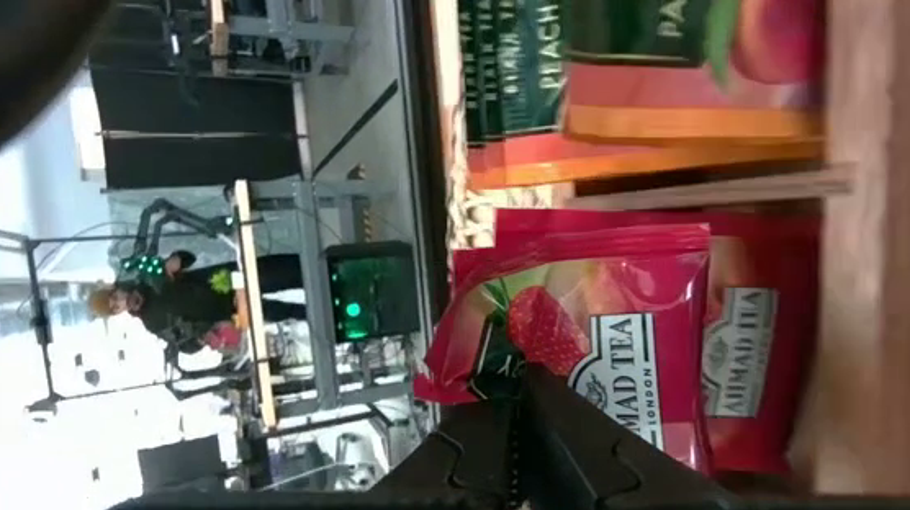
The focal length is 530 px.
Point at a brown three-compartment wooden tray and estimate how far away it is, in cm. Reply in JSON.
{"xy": [894, 430], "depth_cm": 8.7}
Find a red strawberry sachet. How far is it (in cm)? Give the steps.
Location: (573, 301)
Edges: (431, 345), (699, 347)
Size in pixels = sqrt((699 - 431)^2 + (347 - 345)^2) = 268 px
Actual size: about 5.3 cm
Depth = focal length * actual size / size in pixels = 530 * 5.3 / 268 = 10.5 cm
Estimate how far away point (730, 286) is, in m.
0.116
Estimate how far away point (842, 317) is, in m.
0.083
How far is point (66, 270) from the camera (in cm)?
303.2
